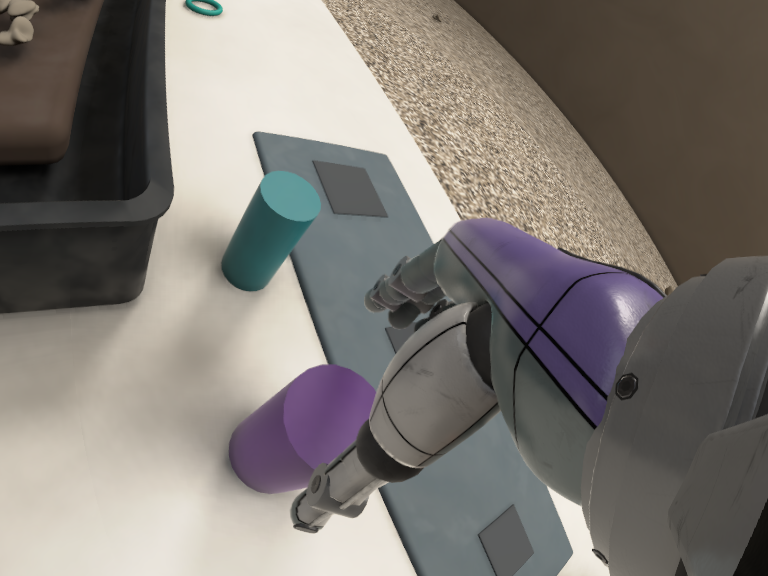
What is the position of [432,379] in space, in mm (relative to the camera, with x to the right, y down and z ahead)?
(11, 21, 90)

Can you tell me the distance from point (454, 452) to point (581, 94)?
100.05 inches

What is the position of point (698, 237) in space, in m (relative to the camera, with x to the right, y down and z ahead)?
(1.714, -0.275, 1.698)

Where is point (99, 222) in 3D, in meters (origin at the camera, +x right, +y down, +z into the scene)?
(-0.133, -0.031, 0.152)

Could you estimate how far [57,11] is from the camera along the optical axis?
225 mm

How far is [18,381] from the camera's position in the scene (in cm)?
16.4

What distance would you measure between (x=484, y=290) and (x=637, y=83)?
8.492 ft

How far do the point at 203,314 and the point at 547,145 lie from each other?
135.0 cm

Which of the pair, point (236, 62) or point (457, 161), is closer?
point (236, 62)

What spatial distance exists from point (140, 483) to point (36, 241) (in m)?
0.15

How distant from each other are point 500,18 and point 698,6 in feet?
4.82

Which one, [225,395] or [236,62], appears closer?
[225,395]

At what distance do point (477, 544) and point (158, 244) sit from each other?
358mm

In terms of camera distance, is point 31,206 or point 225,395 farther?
point 225,395

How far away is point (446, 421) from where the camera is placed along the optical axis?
91 millimetres

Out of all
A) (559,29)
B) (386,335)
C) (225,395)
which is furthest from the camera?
(559,29)

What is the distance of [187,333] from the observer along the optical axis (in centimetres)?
25.3

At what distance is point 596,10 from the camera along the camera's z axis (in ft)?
6.26

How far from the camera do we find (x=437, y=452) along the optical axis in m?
0.10

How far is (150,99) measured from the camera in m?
0.20

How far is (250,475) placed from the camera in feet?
0.68

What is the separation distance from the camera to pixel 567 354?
62 millimetres

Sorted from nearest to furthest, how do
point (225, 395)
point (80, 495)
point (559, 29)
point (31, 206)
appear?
point (31, 206) → point (80, 495) → point (225, 395) → point (559, 29)
